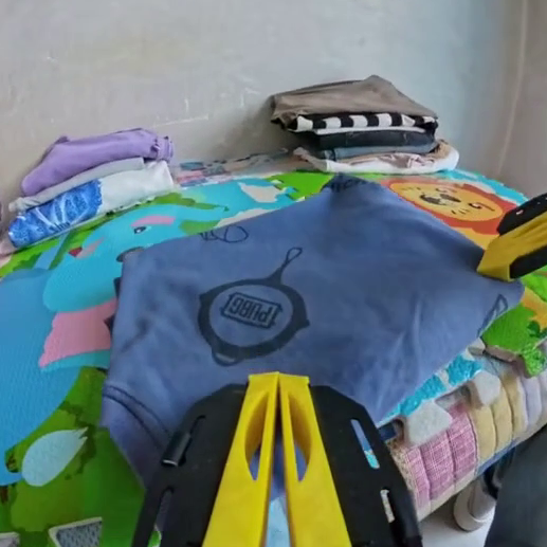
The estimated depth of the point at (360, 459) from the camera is 6.9 cm.
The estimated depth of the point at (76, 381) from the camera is 23.3 cm.
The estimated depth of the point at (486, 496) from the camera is 45.0 cm.
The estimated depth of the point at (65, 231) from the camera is 60.4 cm.
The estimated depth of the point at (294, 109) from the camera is 78.7 cm.
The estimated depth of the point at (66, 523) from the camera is 12.7 cm.
